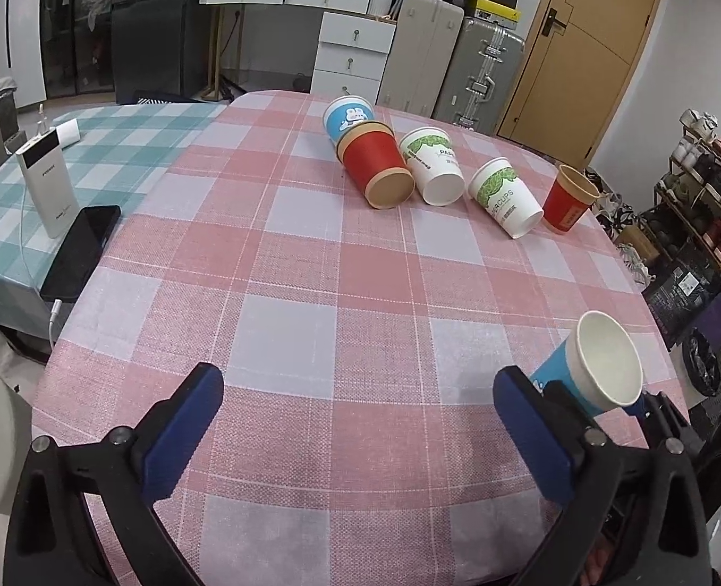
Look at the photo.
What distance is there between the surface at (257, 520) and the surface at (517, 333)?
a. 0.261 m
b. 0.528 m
a. 0.261 m
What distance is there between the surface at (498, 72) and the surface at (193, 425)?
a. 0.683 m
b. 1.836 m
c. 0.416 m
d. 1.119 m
b. 1.836 m
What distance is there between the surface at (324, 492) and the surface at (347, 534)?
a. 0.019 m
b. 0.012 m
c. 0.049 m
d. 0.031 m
d. 0.031 m
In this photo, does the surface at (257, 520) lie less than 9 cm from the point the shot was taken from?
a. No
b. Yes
a. No
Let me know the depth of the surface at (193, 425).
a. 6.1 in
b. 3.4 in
b. 3.4 in
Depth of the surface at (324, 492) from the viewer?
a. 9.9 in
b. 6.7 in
b. 6.7 in
